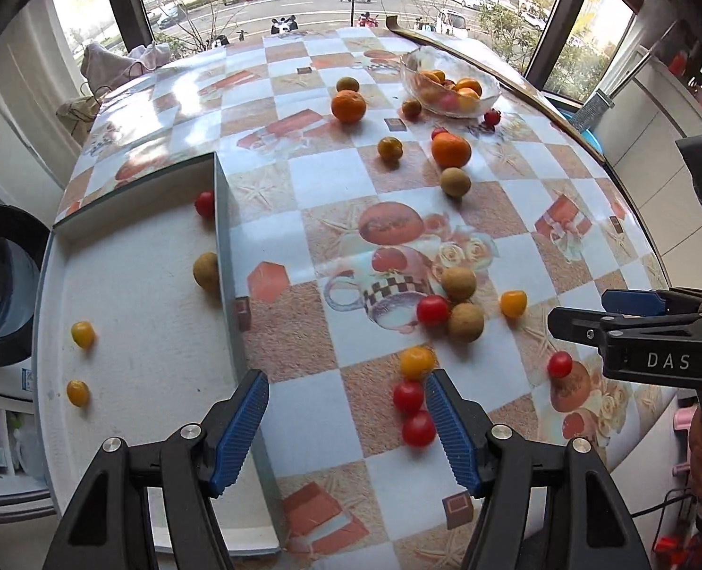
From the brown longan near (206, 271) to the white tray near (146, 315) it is 0.068 meters.
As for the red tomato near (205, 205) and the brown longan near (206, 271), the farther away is the red tomato.
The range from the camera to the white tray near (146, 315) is 0.181 meters.
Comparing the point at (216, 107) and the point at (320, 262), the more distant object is the point at (216, 107).
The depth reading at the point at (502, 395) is 0.176 meters.
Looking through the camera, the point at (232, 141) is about 0.259 meters away.
